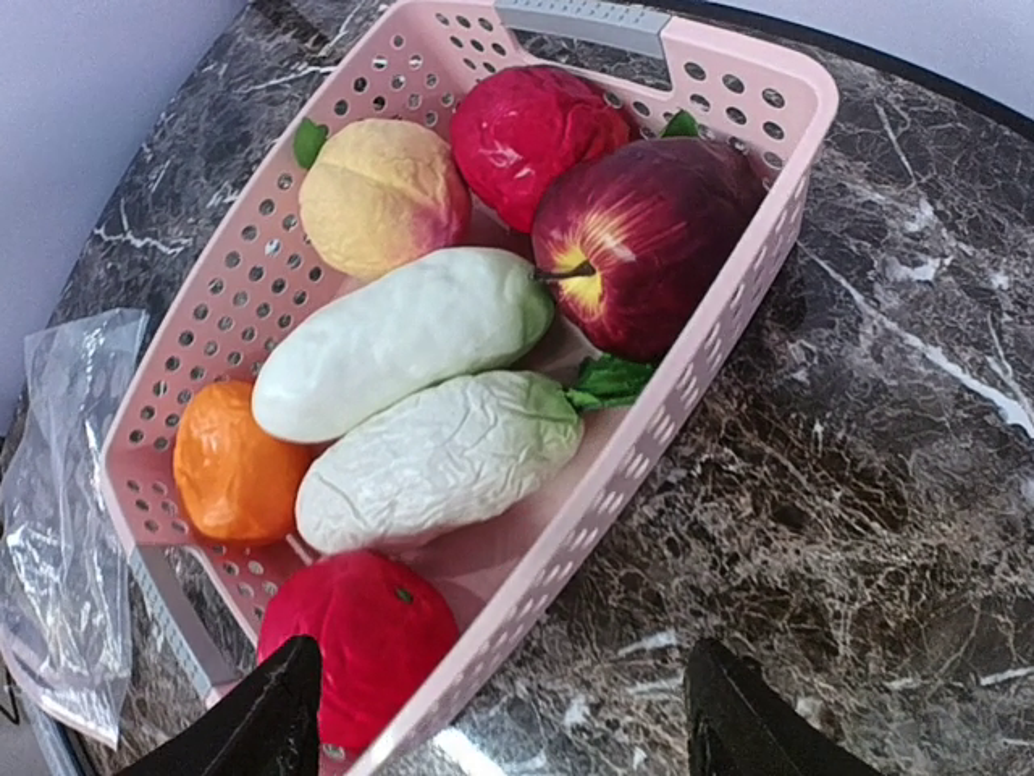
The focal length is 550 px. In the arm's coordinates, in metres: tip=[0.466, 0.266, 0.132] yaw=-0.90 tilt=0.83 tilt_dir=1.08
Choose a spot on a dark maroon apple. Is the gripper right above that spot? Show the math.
Dark maroon apple: pixel (647, 235)
Spot straight below the gripper: (627, 609)
Error right in the picture ≈ 0.027 m
Error up in the picture ≈ 0.106 m
Picture right, in the arm's axes = (cos(yaw), sin(yaw)) = (cos(-0.90), sin(-0.90)) = (0.622, -0.783)
Picture up, in the arm's axes = (-sin(yaw), cos(yaw)) = (0.783, 0.622)
Move = error right * picture right + error up * picture up = 0.027 * (0.622, -0.783) + 0.106 * (0.783, 0.622) = (0.100, 0.045) m
Goal = tip + move = (0.466, 0.266) + (0.100, 0.045) = (0.566, 0.311) m
Length of the move = sqrt(0.100^2 + 0.045^2) = 0.110 m
Lined up (within 0.02 m)? 0.110 >= 0.02, so no
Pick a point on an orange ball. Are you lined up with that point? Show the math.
Orange ball: pixel (236, 461)
Spot straight below the gripper: (627, 609)
Error right in the picture ≈ -0.150 m
Error up in the picture ≈ 0.056 m
Picture right, in the arm's axes = (cos(yaw), sin(yaw)) = (cos(-0.90), sin(-0.90)) = (0.622, -0.783)
Picture up, in the arm's axes = (-sin(yaw), cos(yaw)) = (0.783, 0.622)
Move = error right * picture right + error up * picture up = -0.150 * (0.622, -0.783) + 0.056 * (0.783, 0.622) = (-0.049, 0.152) m
Goal = tip + move = (0.466, 0.266) + (-0.049, 0.152) = (0.417, 0.418) m
Length of the move = sqrt((-0.049)^2 + 0.152^2) = 0.160 m
Lined up (within 0.02 m)? 0.160 >= 0.02, so no
